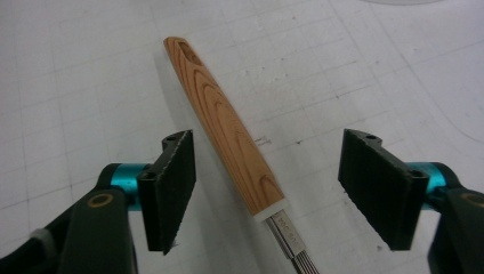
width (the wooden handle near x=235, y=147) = 2 cm
